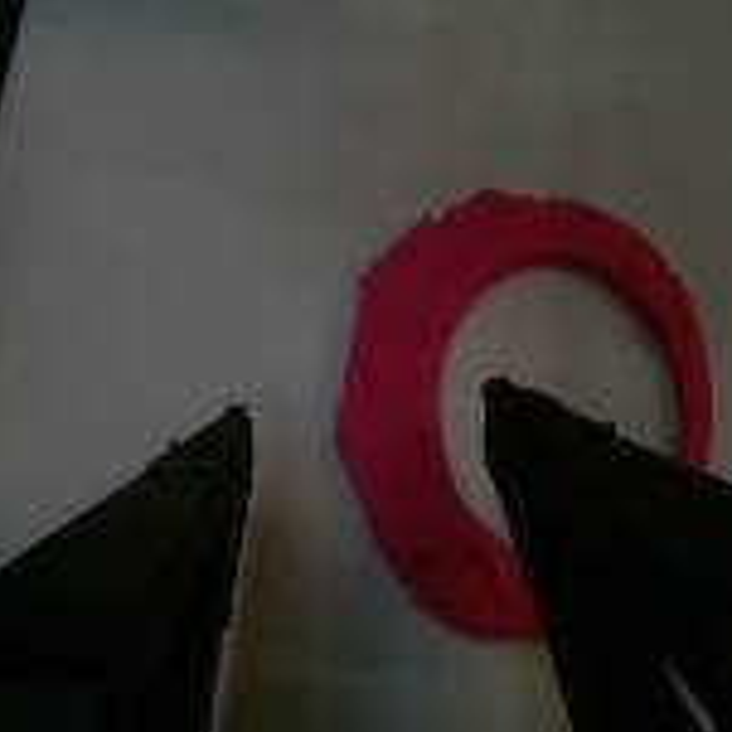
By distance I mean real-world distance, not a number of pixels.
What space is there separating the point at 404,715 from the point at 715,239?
0.12 m

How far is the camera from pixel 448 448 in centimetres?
17.5

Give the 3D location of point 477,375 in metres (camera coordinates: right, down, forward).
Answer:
(0.026, 0.002, 0.179)

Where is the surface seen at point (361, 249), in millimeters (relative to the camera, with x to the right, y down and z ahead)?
(-1, -22, 187)

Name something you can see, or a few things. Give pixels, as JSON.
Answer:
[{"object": "dough ring", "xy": [399, 414]}]

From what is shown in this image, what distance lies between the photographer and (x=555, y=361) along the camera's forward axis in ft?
0.59

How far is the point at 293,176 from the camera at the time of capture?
0.19 m

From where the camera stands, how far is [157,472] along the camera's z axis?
0.369ft

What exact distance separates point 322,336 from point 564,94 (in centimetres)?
8.3

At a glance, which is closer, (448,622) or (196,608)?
(196,608)

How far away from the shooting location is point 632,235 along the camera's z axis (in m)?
0.19

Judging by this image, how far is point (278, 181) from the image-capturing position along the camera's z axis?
0.19 metres

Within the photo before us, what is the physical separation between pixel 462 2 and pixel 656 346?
87mm

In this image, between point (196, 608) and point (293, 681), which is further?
point (293, 681)

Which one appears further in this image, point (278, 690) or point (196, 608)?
point (278, 690)

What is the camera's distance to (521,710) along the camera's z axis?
0.533 ft

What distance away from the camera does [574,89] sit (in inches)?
7.93

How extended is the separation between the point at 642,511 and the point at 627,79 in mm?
136
